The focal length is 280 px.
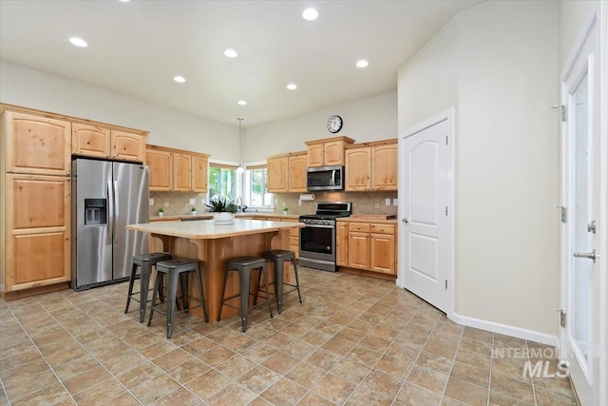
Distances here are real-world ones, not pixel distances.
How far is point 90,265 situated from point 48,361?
6.80ft

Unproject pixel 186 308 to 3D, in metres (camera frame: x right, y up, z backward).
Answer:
(-1.28, -1.15, -3.07)

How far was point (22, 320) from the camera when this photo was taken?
281 cm

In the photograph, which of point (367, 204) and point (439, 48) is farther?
point (367, 204)

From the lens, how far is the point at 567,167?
2102 mm

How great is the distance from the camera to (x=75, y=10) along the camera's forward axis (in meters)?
2.75

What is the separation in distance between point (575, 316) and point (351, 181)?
11.1ft

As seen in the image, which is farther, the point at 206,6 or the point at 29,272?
the point at 29,272

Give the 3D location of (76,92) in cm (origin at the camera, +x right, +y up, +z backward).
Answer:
(-351, 170, -435)

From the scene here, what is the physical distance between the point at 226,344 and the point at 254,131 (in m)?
5.58

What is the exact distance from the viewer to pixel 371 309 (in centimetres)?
313

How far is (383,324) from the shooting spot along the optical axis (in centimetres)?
274

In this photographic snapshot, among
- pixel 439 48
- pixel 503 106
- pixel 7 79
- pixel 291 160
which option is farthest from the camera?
pixel 291 160

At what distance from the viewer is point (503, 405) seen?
166 cm

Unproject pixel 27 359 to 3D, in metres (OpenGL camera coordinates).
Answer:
(-2.07, -1.17, -2.11)

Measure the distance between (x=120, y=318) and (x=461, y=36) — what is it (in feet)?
14.5

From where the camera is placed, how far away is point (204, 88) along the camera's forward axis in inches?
184

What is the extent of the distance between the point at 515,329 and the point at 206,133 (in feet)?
20.5

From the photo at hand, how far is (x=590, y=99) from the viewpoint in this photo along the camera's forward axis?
5.16 ft

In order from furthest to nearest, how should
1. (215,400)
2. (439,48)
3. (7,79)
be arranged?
(7,79), (439,48), (215,400)

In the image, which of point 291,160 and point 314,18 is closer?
point 314,18

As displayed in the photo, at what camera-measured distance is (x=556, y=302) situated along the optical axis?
235 cm

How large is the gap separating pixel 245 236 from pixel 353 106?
11.5ft
